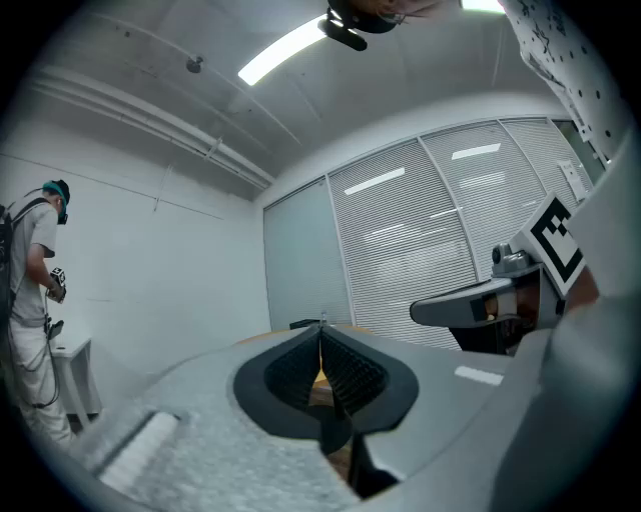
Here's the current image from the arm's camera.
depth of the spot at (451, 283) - 3 ft
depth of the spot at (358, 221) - 5 ft
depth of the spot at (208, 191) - 6 ft
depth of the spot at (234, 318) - 5 ft
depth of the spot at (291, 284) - 6 ft
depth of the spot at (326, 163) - 6 ft
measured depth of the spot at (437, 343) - 3 ft
